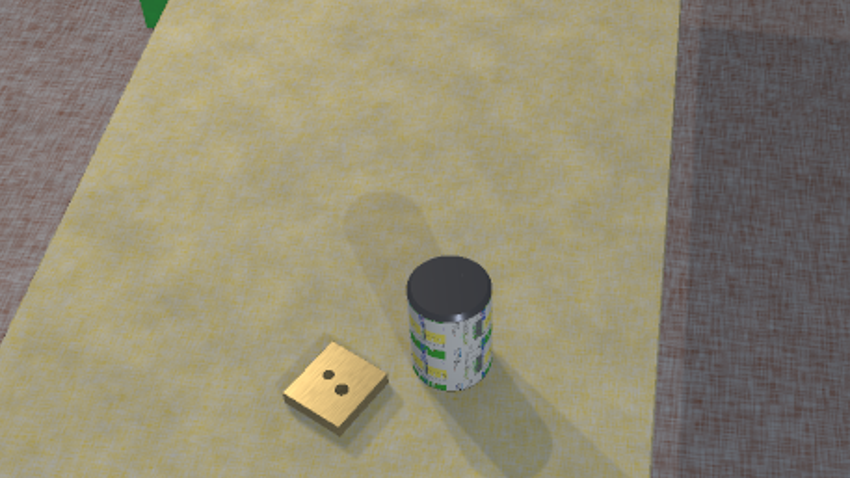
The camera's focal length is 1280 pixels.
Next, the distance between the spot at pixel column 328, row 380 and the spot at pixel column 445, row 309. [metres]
0.14 m
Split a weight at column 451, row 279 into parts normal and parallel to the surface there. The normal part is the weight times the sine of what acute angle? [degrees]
90°
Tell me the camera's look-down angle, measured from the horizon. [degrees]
49°
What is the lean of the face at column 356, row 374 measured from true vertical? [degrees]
89°
